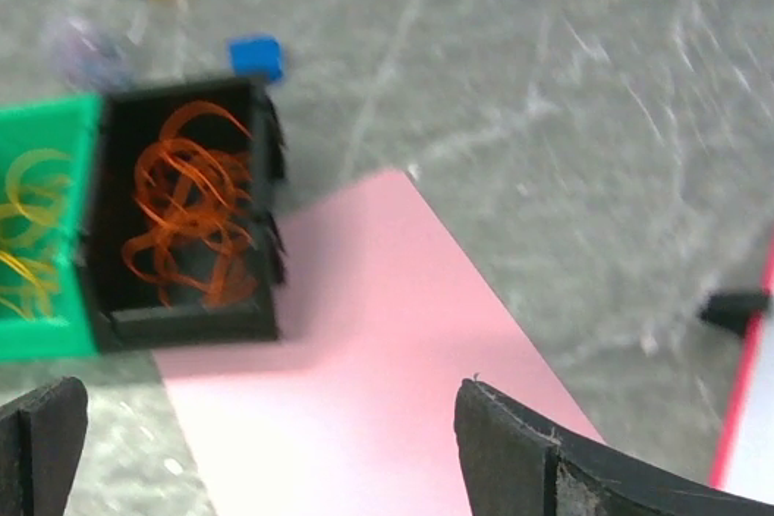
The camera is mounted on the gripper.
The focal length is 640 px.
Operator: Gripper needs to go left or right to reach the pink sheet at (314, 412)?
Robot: Easy: right.
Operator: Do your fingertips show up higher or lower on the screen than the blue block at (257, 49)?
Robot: In the picture, the fingertips appear lower than the blue block at (257, 49).
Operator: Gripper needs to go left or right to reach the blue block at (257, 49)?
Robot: Easy: left.
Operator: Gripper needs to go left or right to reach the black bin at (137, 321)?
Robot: Easy: left.
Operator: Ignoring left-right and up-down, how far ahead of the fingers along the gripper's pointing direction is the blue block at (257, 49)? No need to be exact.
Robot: The blue block at (257, 49) is 42 cm ahead.
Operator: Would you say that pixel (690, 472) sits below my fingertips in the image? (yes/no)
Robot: Yes.
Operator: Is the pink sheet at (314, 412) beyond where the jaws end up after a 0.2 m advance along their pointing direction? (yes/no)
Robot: No.
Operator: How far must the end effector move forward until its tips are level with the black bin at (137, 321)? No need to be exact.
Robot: Around 17 cm forward.
